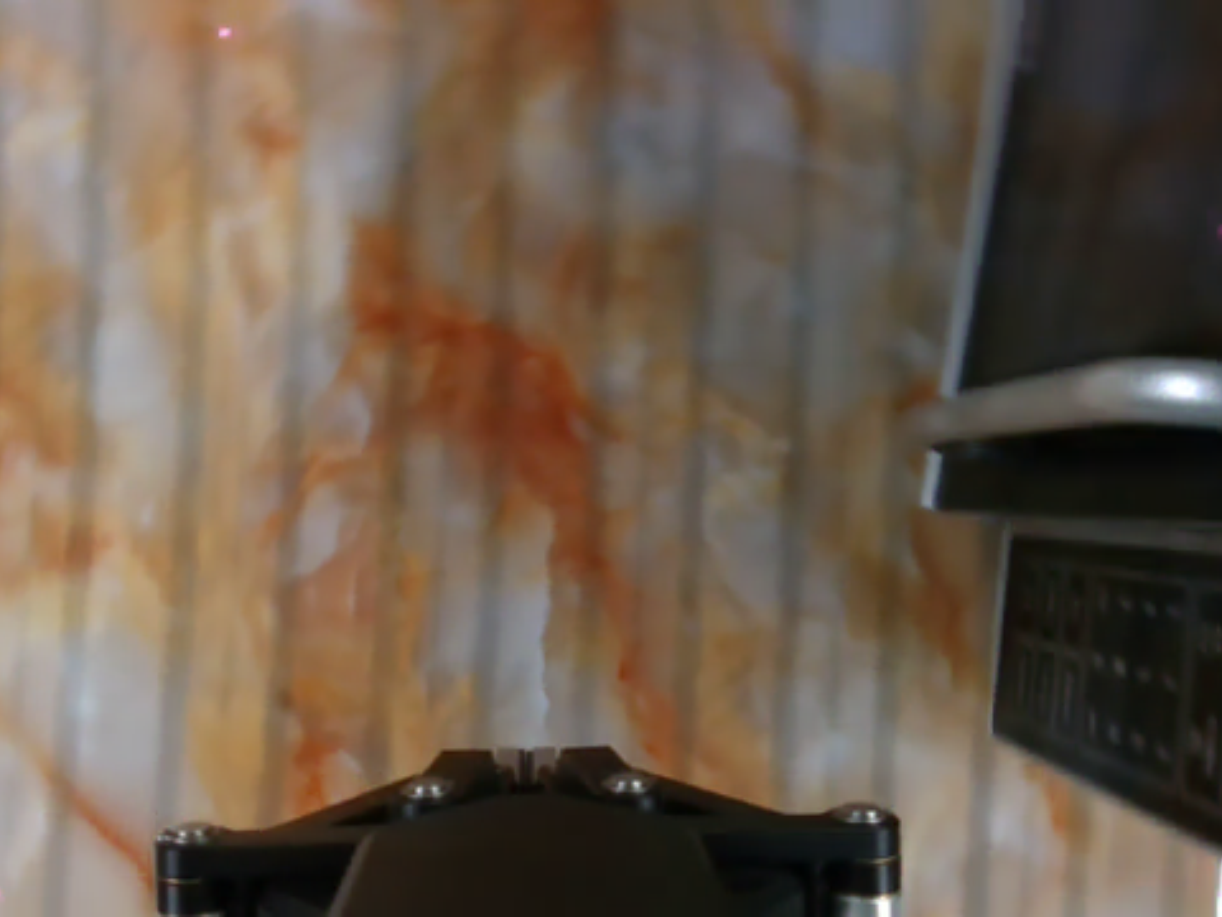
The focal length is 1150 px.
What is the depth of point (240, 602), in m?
0.459
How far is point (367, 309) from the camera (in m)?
0.463
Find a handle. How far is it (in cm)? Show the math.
Location: (1121, 393)
Edges: (1125, 360), (1126, 423)
Apparent span = √((1126 − 1125)² + (423 − 360)²) = 63 px
True span ≈ 1.4 cm
Distance = focal length × true span / apparent span = 1150 × 1.4 / 63 = 25.6 cm
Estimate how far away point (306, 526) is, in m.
0.461
